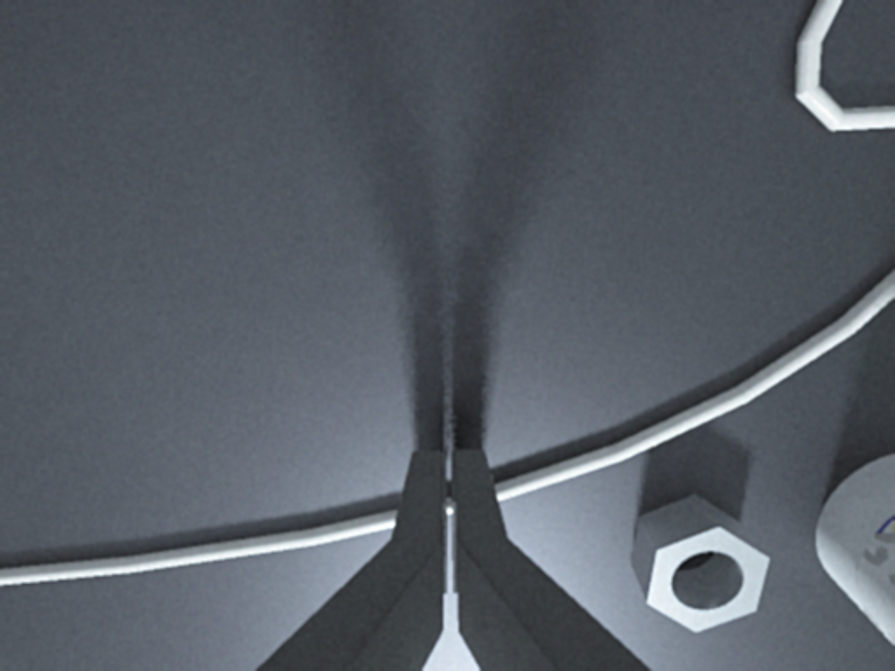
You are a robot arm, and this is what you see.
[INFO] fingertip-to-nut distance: 3 inches
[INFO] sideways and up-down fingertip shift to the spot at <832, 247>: 3 inches right; 2 inches up
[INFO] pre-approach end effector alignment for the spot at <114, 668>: 4 inches left; 3 inches down
